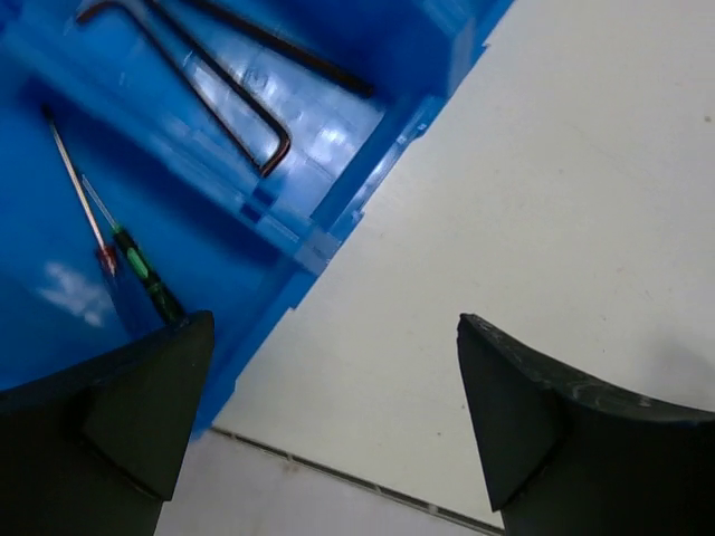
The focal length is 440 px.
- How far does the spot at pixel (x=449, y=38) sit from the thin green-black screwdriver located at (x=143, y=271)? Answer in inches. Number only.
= 10.2
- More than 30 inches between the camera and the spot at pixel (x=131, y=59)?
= no
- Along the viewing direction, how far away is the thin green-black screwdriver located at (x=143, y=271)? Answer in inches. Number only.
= 12.4
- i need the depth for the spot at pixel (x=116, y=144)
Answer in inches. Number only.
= 12.0
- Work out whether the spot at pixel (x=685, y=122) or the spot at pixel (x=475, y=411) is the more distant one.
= spot at pixel (x=685, y=122)
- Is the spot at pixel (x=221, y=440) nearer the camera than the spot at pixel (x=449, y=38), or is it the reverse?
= spot at pixel (x=449, y=38)
